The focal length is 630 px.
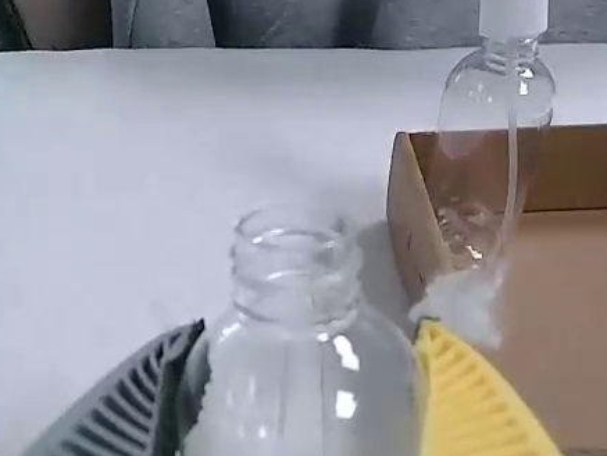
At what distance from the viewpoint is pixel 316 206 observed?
0.328m

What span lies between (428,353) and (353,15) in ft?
1.223

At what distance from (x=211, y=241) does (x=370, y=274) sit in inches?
3.12

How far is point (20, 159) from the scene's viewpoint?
1.160 ft

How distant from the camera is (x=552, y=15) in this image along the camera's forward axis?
0.437m

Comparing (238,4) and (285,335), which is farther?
(238,4)

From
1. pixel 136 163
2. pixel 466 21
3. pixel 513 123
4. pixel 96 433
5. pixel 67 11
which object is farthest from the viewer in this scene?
pixel 67 11

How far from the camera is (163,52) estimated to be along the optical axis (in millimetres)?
449

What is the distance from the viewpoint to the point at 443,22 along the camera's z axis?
0.436m

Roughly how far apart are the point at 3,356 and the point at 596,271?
0.262 metres

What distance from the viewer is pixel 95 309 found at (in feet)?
0.902

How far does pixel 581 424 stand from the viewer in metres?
0.236

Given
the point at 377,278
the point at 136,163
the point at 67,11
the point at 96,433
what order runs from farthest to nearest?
the point at 67,11 > the point at 136,163 > the point at 377,278 > the point at 96,433

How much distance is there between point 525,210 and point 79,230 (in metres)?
0.224

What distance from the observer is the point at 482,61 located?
0.236m

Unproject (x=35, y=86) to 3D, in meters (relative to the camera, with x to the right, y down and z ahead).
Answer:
(-0.180, -0.095, 0.411)

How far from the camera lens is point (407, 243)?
0.273 metres

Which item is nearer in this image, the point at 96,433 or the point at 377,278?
the point at 96,433

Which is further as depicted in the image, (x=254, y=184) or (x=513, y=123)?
(x=254, y=184)

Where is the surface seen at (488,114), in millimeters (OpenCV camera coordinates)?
(70, -43, 243)

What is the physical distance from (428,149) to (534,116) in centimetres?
4.8

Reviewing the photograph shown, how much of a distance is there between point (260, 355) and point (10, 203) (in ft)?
0.876

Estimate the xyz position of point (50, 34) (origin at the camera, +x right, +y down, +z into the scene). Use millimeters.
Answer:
(-405, -311, 984)
